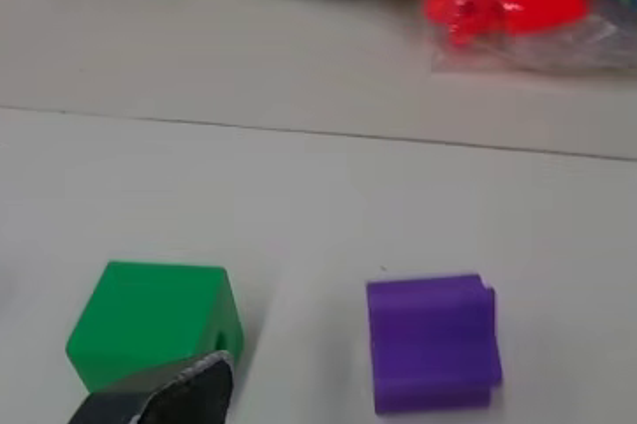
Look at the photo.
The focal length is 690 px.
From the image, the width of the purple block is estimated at 1.2 in.
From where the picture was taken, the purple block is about 6.4 in away.
